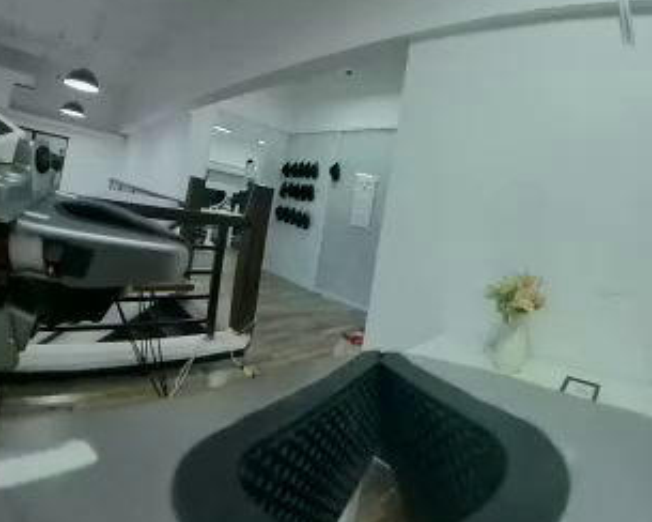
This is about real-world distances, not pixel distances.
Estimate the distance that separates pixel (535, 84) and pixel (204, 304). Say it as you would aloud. three hundred thirty-one centimetres
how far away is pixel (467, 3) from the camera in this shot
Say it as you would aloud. one hundred eight centimetres
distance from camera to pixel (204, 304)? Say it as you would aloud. three hundred thirty-one centimetres
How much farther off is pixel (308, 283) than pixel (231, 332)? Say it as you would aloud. two hundred eighteen centimetres
